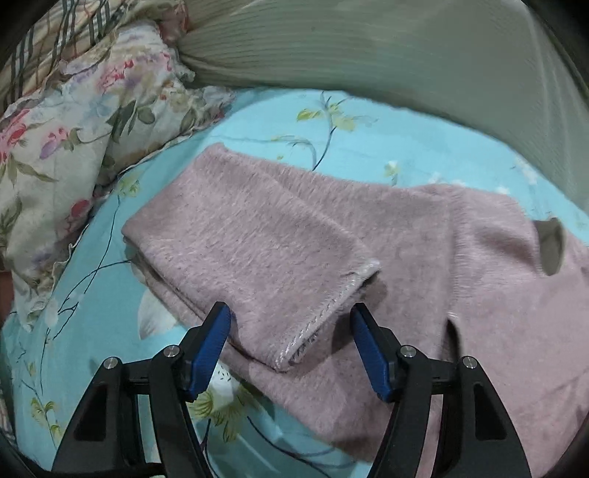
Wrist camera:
Assess if the sleeve at 257,235 is at a larger distance from the camera than the surface at 153,193. Reply YES or NO.
=> NO
Of the two, the surface at 219,78 and the surface at 153,127, which is closest to the camera?
=> the surface at 153,127
Could you estimate how far the surface at 205,167 is from the camera?
=> approx. 17.0 centimetres
